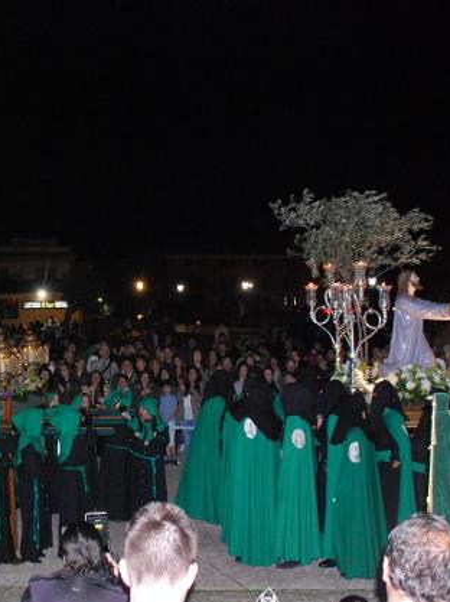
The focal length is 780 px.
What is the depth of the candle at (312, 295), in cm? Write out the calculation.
Endpoints: (312, 281), (311, 309)
Real size ≈ 33.3 cm
Size in the image = √((312 − 311)² + (309 − 281)²) = 28 px
Distance = focal length × real size / size in the image = 780 × 33.3 / 28 = 927.6 cm
